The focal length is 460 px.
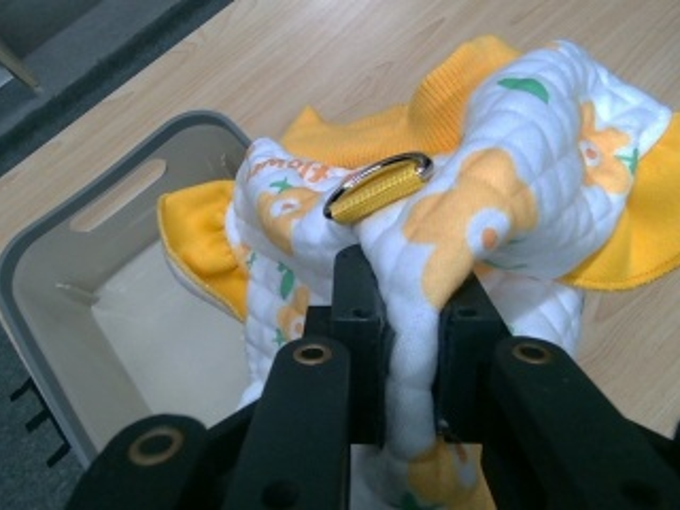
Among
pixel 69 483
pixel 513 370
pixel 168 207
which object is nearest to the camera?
pixel 513 370

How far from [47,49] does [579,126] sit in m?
1.624

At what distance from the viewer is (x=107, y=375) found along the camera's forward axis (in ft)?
1.104

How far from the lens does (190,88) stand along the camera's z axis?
0.458 metres

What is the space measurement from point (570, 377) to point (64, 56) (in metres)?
1.610

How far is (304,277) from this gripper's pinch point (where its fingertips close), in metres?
0.032

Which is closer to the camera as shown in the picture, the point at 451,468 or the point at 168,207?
the point at 451,468

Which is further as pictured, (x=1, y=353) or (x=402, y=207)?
(x=1, y=353)

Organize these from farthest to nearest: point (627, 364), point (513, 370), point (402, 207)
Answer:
point (627, 364), point (402, 207), point (513, 370)

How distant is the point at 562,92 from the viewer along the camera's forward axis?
0.109 m

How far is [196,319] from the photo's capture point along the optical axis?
37.1 cm

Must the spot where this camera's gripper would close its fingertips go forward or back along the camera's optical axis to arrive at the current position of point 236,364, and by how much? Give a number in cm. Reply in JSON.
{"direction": "forward", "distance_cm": 24.0}

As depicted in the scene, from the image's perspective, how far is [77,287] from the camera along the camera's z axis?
1.214ft

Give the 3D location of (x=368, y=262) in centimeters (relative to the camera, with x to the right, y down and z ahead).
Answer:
(0.6, 0.2, 9.5)

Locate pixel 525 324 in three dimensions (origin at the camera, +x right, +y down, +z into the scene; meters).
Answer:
(0.045, 0.017, 0.111)

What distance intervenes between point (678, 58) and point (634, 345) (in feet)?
0.852

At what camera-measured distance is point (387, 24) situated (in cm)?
45.0

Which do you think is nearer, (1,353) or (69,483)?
(69,483)

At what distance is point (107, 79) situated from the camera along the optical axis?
1270mm

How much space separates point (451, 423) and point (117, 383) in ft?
1.064

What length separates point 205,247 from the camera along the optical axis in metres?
0.195

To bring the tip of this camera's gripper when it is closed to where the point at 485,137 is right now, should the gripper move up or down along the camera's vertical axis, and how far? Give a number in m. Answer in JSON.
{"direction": "up", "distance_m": 0.031}

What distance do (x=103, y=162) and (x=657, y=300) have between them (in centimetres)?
48.4

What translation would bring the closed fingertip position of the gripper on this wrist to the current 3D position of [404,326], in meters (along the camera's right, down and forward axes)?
(0.000, 0.005, -0.031)

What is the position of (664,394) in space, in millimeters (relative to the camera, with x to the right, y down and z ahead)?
(219, 94, 304)

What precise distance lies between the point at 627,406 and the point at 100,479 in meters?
0.345

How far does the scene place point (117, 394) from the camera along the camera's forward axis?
1.082ft
